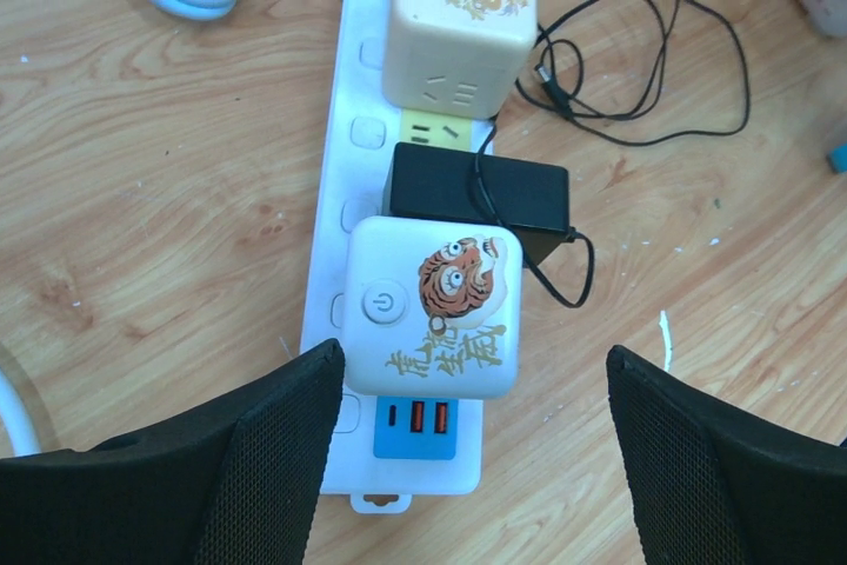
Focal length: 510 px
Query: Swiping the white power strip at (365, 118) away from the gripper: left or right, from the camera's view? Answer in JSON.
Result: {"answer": "left"}
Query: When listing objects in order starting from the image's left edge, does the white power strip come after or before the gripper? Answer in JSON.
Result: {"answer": "before"}
